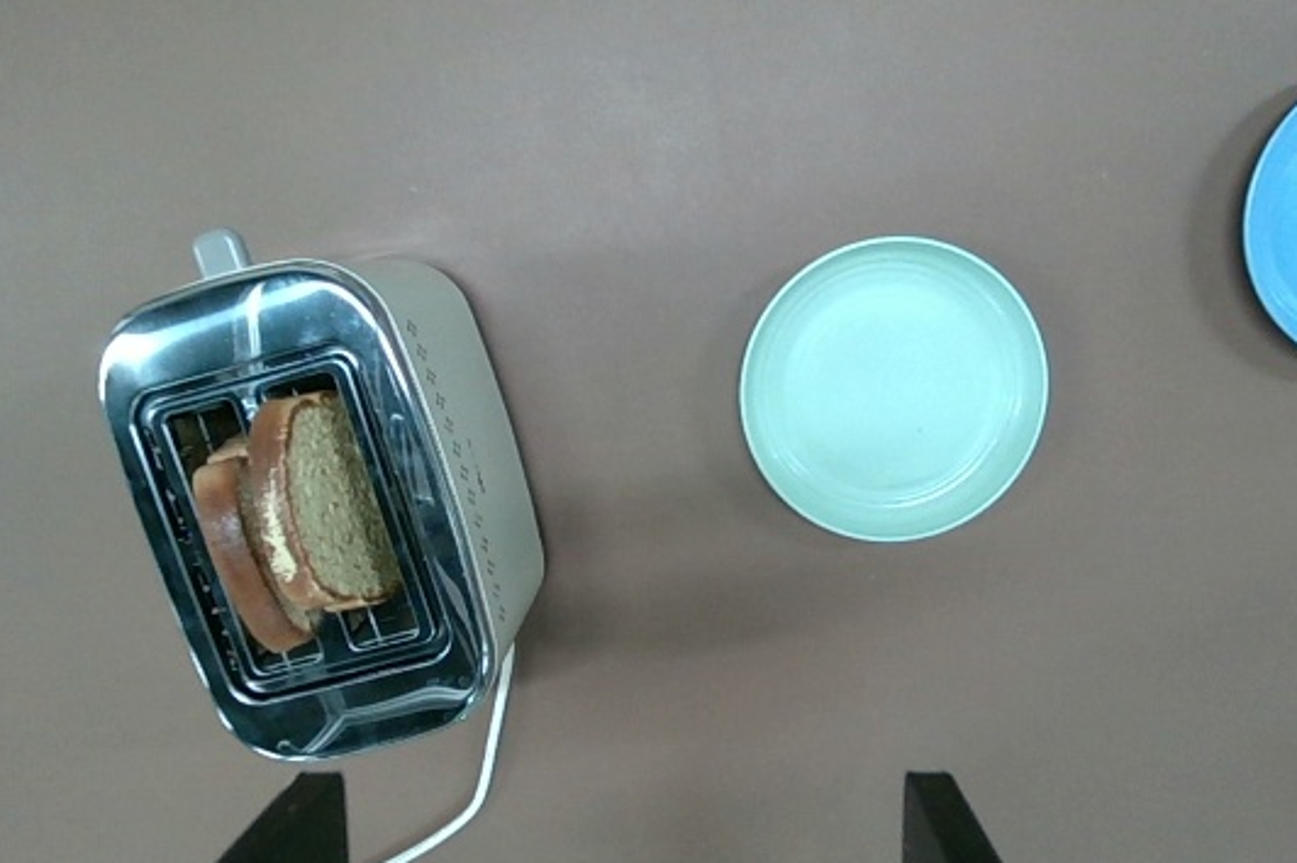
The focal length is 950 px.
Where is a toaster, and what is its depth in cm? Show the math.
Location: (379, 332)
Endpoints: (254, 264), (416, 735)
Size in pixels = √((416 - 254)² + (735 - 264)²) = 498 px
Actual size ≈ 24.6 cm
Depth = focal length × actual size / size in pixels = 950 × 24.6 / 498 = 46.9 cm
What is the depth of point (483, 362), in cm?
60.6
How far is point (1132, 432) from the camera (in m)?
0.637
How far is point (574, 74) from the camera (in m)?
0.598
